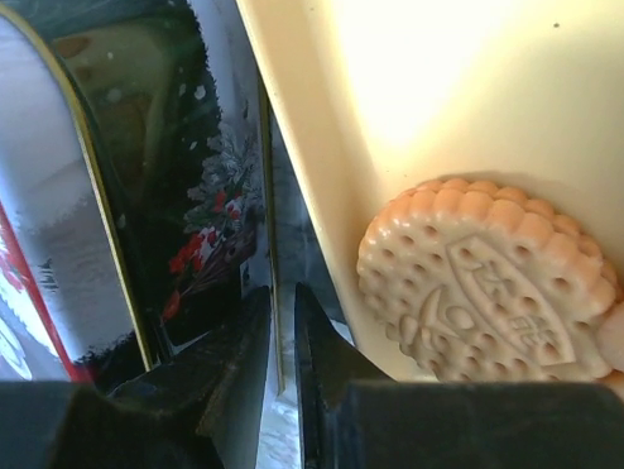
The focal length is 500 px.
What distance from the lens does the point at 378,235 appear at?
0.10m

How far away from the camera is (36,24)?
80mm

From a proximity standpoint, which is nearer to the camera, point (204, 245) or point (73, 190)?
point (73, 190)

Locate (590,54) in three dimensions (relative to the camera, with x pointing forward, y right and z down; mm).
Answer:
(67, 37, -24)

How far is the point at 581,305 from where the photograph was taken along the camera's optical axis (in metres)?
0.08

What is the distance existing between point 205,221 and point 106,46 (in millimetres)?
41

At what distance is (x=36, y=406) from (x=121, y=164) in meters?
0.06

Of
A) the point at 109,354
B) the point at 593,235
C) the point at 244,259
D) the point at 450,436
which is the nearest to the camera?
the point at 450,436

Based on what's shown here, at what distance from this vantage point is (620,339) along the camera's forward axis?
0.07m

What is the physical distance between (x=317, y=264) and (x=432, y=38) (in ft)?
0.23

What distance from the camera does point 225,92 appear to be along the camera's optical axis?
0.325 feet

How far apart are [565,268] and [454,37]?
0.129ft

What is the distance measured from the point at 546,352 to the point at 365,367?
0.03 meters

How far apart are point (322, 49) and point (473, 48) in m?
0.03

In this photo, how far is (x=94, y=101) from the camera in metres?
0.08

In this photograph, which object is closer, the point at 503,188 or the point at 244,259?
the point at 503,188

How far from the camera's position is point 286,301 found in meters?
0.15

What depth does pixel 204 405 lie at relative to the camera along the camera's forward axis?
67mm

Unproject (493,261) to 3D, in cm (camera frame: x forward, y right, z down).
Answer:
(8.3, 3.0, 0.4)

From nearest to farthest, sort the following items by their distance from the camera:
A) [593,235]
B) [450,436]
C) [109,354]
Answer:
[450,436] < [593,235] < [109,354]

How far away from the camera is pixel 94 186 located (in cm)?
8.6

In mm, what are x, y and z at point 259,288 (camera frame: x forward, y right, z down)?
(137, -15, 15)
